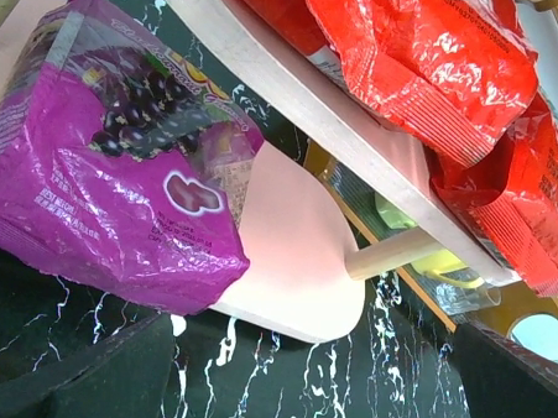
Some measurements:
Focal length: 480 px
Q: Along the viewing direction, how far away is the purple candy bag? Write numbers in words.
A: Twenty-two centimetres.
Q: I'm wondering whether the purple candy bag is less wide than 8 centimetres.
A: No.
